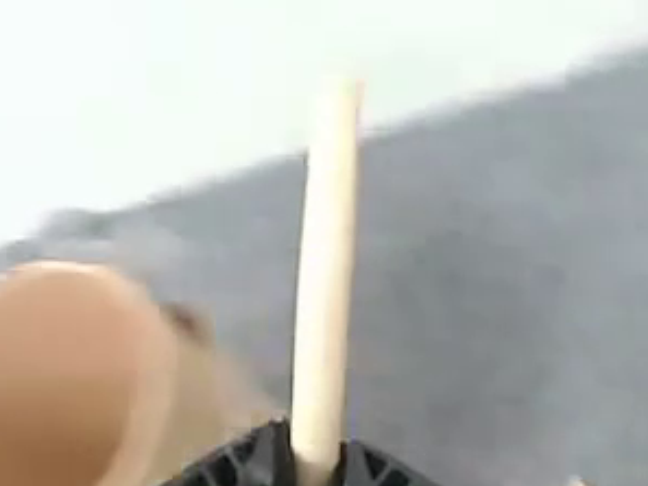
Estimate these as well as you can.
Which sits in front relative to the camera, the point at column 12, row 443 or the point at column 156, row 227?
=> The point at column 12, row 443
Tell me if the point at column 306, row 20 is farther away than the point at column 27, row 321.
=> Yep
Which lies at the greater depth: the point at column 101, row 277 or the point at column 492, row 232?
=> The point at column 492, row 232
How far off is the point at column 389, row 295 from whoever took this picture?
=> ~17.8 in
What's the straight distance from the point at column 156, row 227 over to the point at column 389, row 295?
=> ~5.3 in
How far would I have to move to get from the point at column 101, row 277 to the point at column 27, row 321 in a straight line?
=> ~1.0 in
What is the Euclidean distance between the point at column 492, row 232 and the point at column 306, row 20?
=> ~5.0 in
